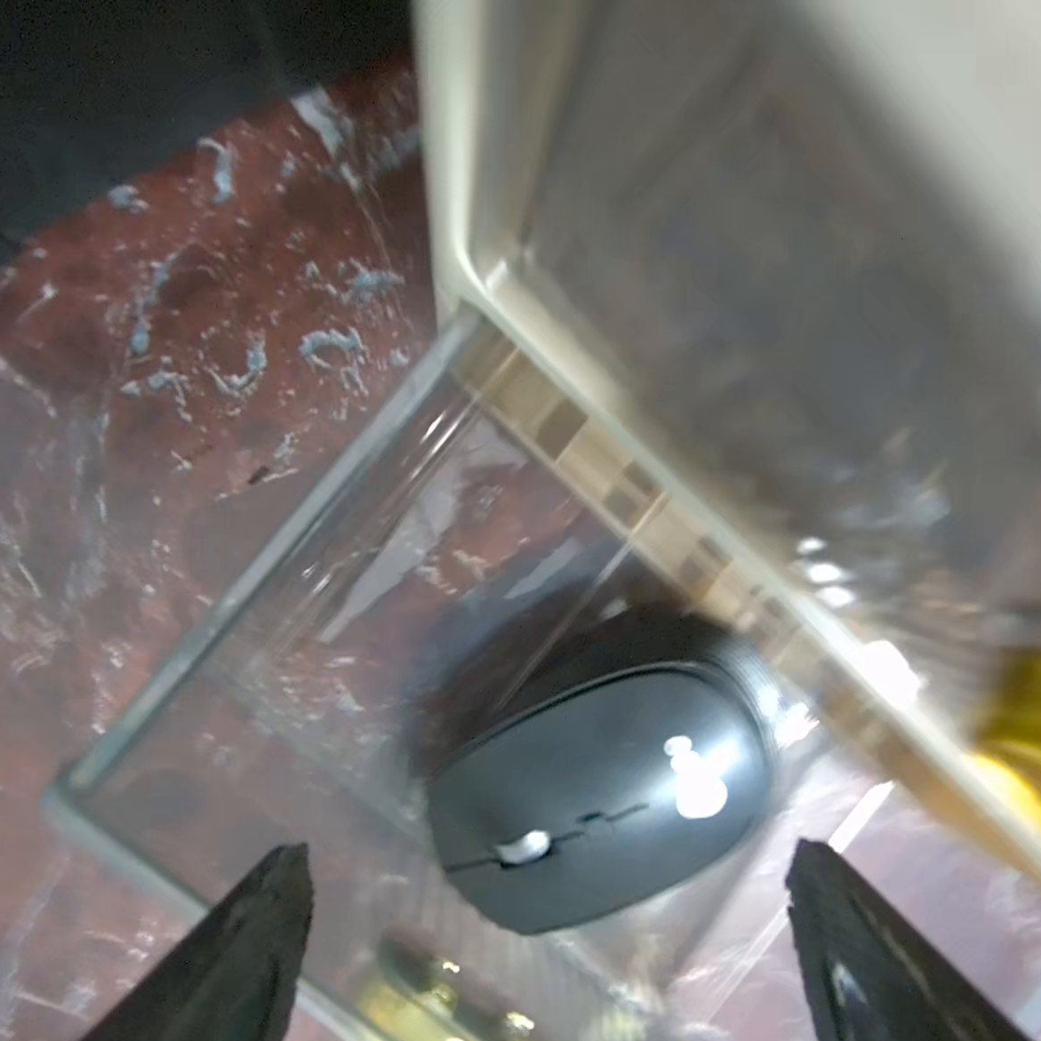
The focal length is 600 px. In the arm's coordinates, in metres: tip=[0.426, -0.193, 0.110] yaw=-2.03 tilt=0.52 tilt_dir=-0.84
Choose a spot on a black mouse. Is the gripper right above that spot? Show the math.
Black mouse: at (617, 783)
Spot straight below the gripper: (505, 755)
Error right in the image ≈ 0.026 m
Error up in the image ≈ -0.006 m
Image right, in the arm's axes = (cos(yaw), sin(yaw)) = (cos(-2.03), sin(-2.03)) = (-0.443, -0.896)
Image up, in the arm's axes = (-sin(yaw), cos(yaw)) = (0.896, -0.443)
Move = error right · image right + error up · image up = 0.026 · (-0.443, -0.896) + (-0.006) · (0.896, -0.443) = (-0.017, -0.021) m
Goal = tip + move = (0.426, -0.193) + (-0.017, -0.021) = (0.409, -0.214) m
Distance to move = √((-0.017)² + (-0.021)²) = 0.027 m
Lined up (within 0.02 m)? 0.027 ≥ 0.02, so no
